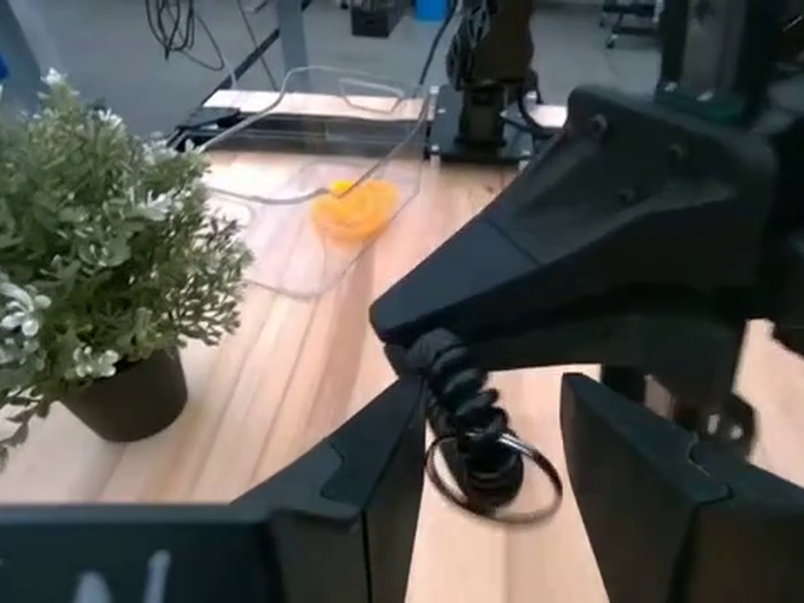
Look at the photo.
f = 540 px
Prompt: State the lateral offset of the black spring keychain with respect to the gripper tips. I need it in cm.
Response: left: 0.4 centimeters

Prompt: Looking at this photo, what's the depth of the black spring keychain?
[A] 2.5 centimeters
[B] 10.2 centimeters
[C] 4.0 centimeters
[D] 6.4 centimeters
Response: [B]

